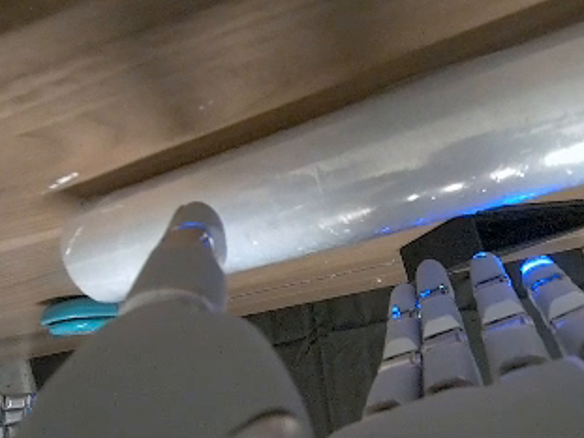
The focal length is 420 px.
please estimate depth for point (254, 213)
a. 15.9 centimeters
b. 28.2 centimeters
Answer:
a
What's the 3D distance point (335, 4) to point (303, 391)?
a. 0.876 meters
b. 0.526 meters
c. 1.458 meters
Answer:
a
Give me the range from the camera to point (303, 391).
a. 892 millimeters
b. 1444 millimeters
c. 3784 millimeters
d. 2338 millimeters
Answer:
a
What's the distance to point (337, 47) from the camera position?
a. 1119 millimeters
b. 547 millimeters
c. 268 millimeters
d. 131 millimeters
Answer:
d
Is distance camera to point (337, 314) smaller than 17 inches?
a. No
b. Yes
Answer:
a
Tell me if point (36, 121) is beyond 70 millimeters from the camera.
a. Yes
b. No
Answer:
a
